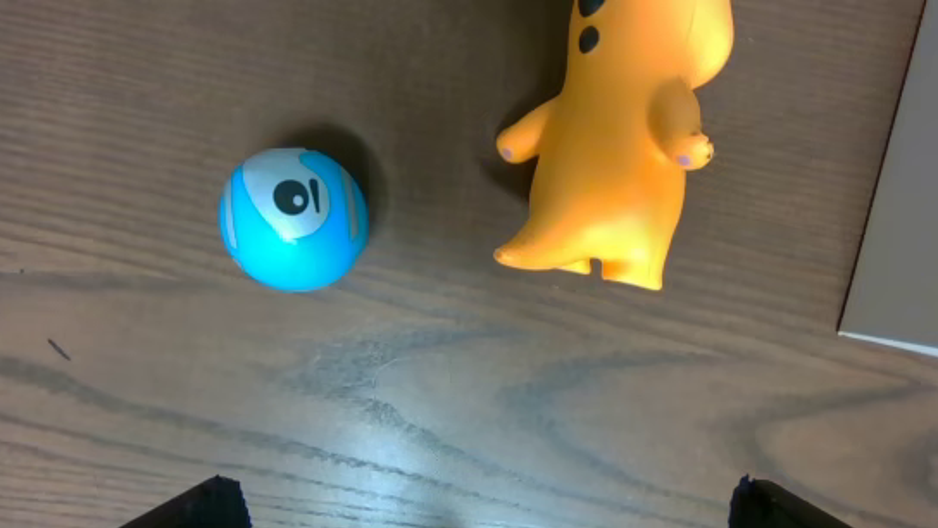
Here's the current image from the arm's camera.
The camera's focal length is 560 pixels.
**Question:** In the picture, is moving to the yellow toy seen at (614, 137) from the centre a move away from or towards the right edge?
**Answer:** Towards

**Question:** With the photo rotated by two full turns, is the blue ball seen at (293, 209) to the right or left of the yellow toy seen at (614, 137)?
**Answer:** Left

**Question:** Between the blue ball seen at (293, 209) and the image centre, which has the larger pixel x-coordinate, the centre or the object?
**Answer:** The centre

